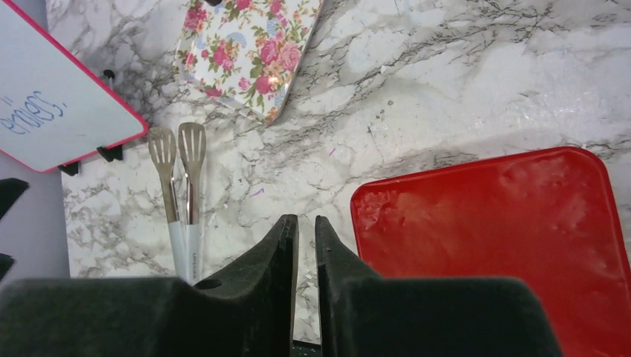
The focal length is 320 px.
In this wrist-cam shot, is the red lid on the left or the right side of the fingers?
A: left B: right
Answer:
B
Is the floral tray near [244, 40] right of the gripper or left of it?
A: right B: left
Answer:
B
What forward distance along the gripper's pointing direction separates the fingertips from the red lid?
A: 0.012 m B: 0.024 m C: 0.048 m
Answer:
C
The floral tray: how far in front of the fingers, along the direction the hand points?
A: 0.335 m B: 0.132 m C: 0.210 m D: 0.532 m
Answer:
A
